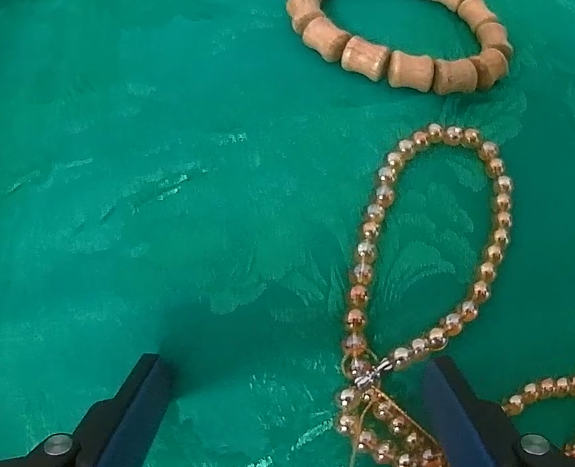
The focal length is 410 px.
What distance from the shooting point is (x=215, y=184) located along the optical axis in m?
0.134

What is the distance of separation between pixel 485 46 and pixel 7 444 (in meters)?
0.241

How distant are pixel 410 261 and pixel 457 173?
37mm

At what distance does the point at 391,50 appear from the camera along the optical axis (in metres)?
0.140

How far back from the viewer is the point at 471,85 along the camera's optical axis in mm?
138

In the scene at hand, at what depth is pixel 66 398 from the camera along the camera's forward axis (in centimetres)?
11.2

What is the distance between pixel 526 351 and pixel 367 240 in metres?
0.065

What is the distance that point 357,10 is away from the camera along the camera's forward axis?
15.8 cm

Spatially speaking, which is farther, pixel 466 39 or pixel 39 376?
pixel 466 39

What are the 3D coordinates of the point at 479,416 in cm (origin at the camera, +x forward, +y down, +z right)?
(7.9, 4.1, 4.4)

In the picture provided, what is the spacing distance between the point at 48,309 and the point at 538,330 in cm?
16.6

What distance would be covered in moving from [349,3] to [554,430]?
18.7cm

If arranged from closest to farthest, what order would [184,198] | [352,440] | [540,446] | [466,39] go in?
1. [540,446]
2. [352,440]
3. [184,198]
4. [466,39]

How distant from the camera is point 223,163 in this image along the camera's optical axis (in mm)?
136

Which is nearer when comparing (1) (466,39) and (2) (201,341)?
(2) (201,341)

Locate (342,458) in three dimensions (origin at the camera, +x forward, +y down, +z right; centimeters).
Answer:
(10.6, 6.6, 1.6)

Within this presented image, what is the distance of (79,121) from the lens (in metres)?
0.144

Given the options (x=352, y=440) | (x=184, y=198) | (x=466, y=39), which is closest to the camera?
(x=352, y=440)

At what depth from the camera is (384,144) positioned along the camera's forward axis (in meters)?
0.137

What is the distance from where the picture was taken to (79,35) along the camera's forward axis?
6.33 inches

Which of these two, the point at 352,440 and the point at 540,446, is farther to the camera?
the point at 352,440

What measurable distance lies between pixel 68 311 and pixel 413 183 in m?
0.123

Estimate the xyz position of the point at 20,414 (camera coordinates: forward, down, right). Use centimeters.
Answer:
(11.0, 6.1, -9.3)
